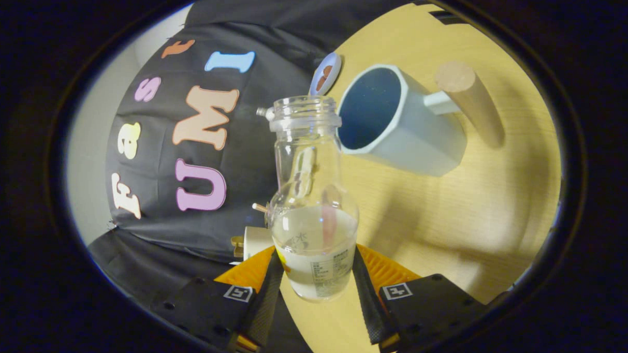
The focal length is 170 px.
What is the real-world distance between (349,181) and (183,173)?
0.818 m

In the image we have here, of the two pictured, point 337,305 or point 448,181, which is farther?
point 337,305

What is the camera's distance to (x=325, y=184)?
9.6 centimetres

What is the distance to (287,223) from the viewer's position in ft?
0.309

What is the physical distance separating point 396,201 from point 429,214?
0.052 m

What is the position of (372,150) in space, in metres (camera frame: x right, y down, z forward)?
(0.040, -0.021, 0.112)

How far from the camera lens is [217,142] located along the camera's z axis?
70.8 cm

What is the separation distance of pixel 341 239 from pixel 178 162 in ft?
2.976

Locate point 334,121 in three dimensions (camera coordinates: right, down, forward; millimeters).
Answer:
(11, -36, 91)

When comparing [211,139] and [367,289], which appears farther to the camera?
[211,139]

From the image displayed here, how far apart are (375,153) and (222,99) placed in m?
0.854

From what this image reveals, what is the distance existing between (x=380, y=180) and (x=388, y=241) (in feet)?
0.332

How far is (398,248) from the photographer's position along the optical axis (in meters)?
0.179

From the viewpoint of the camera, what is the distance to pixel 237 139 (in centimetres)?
73.8

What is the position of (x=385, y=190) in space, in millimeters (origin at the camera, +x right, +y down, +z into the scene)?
(101, 22, 225)

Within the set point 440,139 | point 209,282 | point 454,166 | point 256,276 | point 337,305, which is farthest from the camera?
point 337,305

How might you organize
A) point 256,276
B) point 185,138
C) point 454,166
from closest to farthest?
point 256,276
point 454,166
point 185,138

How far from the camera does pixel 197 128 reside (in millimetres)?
659

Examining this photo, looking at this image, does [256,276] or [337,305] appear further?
[337,305]

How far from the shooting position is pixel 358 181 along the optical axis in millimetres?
277

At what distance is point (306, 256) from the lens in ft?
0.311

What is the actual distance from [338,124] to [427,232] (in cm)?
16.9

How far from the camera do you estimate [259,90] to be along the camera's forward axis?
715 millimetres
